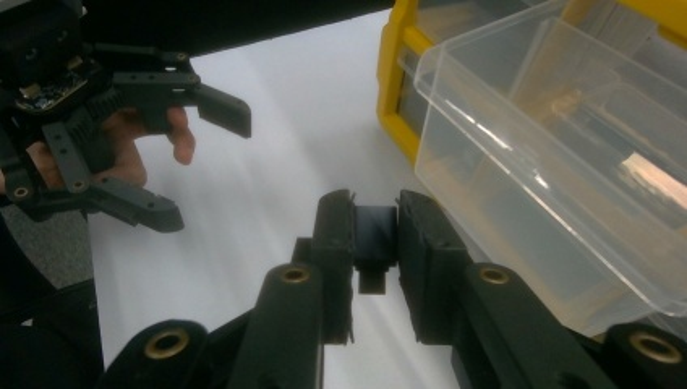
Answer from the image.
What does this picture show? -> A gripper holds a small dark block above a white surface, with an open clear plastic drawer on the right and a hand working another gripper on the left.
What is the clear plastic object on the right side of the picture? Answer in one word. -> Drawer
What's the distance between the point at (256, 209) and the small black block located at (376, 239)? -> It's about 9.9 in.
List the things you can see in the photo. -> Two black grippers, a small dark block, a hand, a white surface, and a yellow-framed unit with a clear plastic drawer.
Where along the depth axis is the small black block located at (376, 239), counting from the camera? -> 3.5 in.
